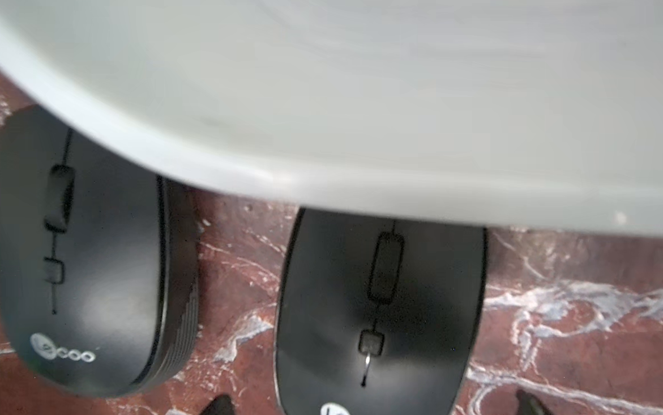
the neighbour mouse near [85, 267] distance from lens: 12 cm
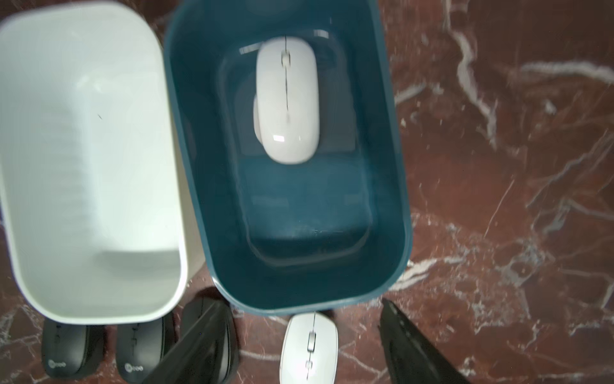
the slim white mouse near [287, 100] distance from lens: 20 cm
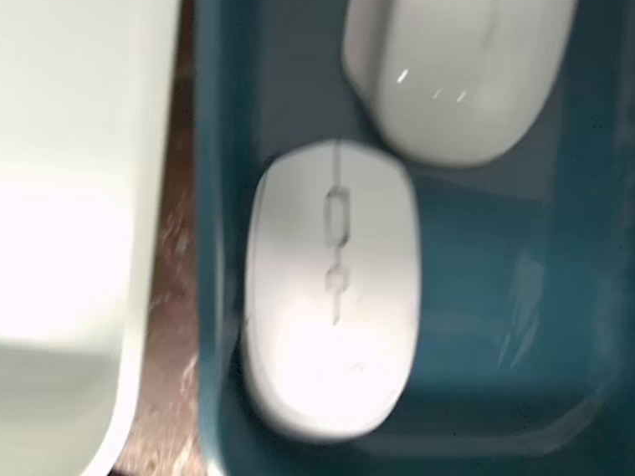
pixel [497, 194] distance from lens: 22 cm
